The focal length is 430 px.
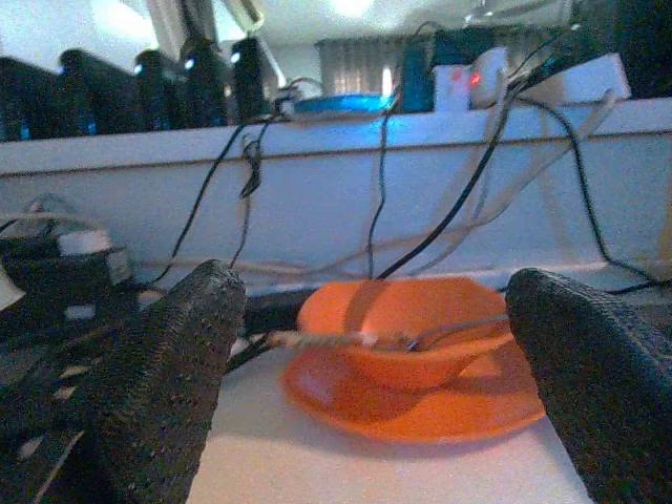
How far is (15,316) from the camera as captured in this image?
0.425 metres

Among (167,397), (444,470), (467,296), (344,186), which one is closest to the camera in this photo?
(167,397)

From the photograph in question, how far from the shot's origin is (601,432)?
6.8 cm

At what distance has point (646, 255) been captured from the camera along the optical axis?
1.778 feet

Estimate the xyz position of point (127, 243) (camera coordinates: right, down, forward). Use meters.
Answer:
(-0.275, -0.012, 0.547)

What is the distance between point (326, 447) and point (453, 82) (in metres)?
0.467

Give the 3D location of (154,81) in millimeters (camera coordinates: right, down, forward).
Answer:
(-245, -227, 558)

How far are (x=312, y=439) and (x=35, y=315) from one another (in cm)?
32.9

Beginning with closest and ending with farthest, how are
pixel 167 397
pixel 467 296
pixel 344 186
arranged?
1. pixel 167 397
2. pixel 467 296
3. pixel 344 186

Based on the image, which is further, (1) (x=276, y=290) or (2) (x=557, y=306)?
(1) (x=276, y=290)

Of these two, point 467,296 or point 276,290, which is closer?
point 467,296

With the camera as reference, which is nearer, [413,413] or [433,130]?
[413,413]

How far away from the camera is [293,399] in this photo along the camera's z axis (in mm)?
313

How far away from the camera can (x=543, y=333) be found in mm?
85

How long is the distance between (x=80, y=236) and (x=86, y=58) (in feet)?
0.815

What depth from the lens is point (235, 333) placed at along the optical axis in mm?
96

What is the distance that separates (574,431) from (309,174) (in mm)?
468

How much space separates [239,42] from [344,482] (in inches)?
20.25

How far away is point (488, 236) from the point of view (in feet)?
1.769

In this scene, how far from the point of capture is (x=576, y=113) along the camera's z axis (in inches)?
18.82

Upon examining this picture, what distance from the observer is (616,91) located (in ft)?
1.518

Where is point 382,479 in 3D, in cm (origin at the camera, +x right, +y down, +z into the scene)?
(2.7, 14.1, 26.3)

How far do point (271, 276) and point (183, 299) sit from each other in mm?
473
